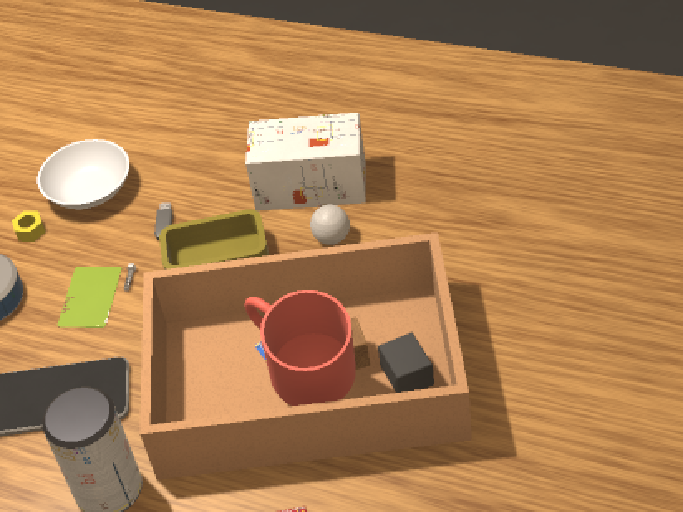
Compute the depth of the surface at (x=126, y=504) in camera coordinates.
1.22 meters
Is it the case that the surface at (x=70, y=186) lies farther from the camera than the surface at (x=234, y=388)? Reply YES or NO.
YES
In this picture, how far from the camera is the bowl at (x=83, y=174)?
1.55 meters
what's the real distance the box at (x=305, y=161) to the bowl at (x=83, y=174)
0.29 meters
